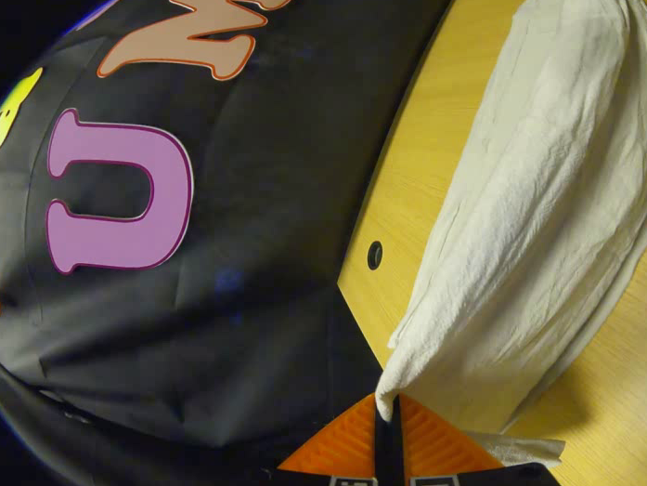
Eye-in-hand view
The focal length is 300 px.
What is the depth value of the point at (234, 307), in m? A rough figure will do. That's 0.56m.
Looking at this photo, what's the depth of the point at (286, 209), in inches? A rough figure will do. Around 21in.
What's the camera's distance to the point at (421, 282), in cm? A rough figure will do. 38cm from the camera.
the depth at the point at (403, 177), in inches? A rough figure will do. It's about 20in away.
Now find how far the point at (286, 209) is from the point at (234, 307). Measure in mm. That's roughly 235mm.
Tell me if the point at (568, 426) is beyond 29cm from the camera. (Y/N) N
